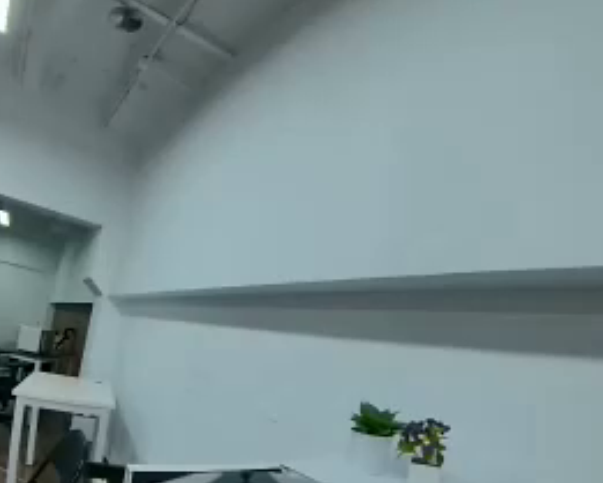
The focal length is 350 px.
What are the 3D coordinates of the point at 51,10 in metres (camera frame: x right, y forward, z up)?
(-1.710, 2.011, 1.775)

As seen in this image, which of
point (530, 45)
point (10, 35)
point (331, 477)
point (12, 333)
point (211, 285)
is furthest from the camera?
point (12, 333)

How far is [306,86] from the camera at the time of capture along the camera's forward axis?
4.957ft

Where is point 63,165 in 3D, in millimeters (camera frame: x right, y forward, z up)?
(-2188, 2868, 799)

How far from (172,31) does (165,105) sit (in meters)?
0.936

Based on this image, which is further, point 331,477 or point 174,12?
point 174,12

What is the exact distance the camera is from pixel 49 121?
283.6 centimetres

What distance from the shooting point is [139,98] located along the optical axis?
2.815 meters

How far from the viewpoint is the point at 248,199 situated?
1.547 metres

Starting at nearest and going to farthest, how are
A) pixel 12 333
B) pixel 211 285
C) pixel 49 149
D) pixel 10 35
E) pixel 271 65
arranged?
pixel 211 285 < pixel 271 65 < pixel 10 35 < pixel 49 149 < pixel 12 333

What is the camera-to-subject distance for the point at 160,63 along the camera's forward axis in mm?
2398

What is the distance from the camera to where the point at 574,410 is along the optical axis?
624 millimetres

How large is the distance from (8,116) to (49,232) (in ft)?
9.553

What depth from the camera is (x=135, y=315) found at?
2609mm

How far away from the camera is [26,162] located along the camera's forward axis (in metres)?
2.609

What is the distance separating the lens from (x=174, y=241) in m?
2.038

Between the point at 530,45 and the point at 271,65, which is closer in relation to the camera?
the point at 530,45

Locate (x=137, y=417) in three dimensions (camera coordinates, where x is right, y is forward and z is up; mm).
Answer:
(-1143, 2065, -1209)

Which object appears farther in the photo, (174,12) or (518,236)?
(174,12)

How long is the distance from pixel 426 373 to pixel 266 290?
2.297 ft

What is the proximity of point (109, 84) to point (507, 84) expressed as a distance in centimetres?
319.4

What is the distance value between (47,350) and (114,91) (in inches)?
111.70

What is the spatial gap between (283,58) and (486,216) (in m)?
1.417
